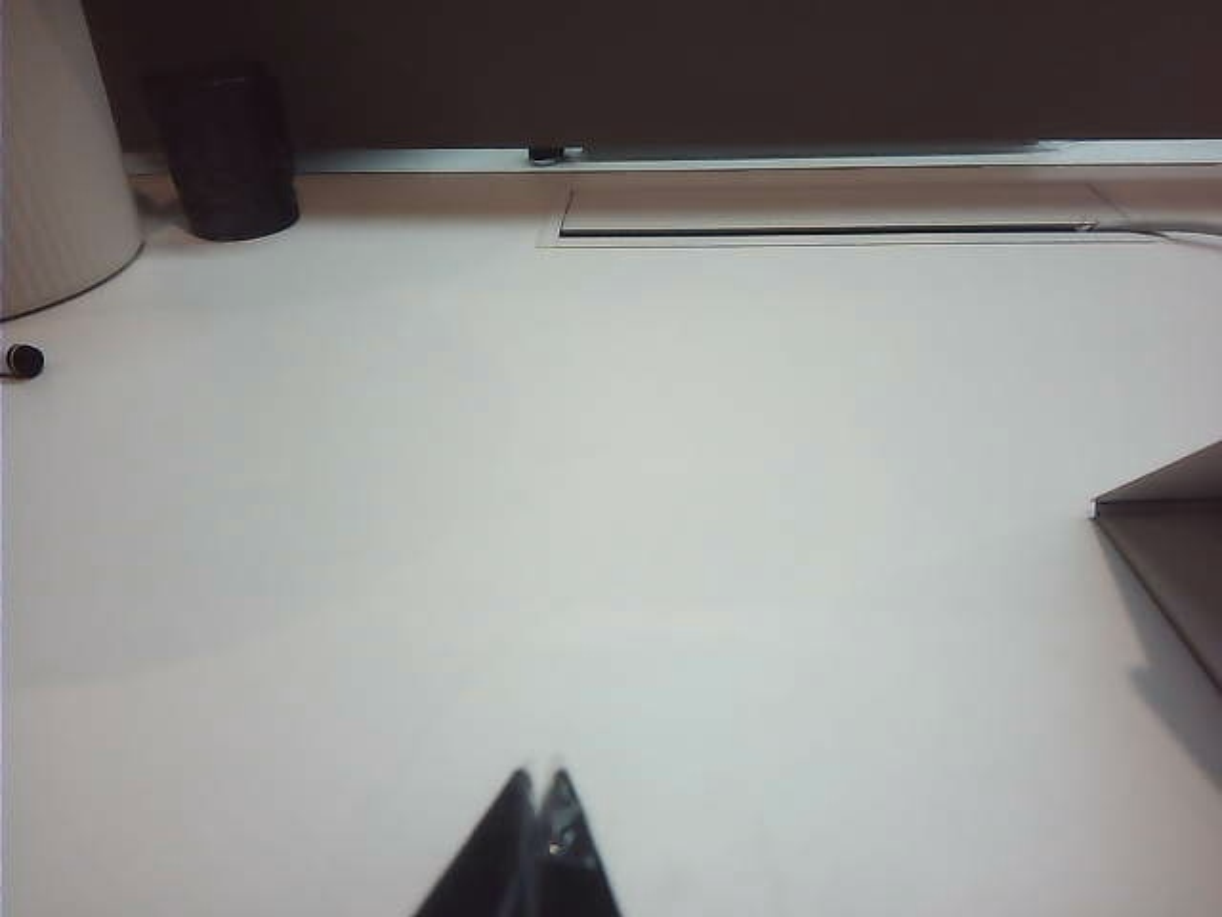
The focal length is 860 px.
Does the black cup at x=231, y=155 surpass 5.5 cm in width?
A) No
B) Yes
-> B) Yes
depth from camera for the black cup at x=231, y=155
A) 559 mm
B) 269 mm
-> A) 559 mm
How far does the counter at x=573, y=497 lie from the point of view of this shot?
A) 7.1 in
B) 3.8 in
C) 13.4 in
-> C) 13.4 in
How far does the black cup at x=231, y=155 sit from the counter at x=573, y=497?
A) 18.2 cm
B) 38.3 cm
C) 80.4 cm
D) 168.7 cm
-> B) 38.3 cm
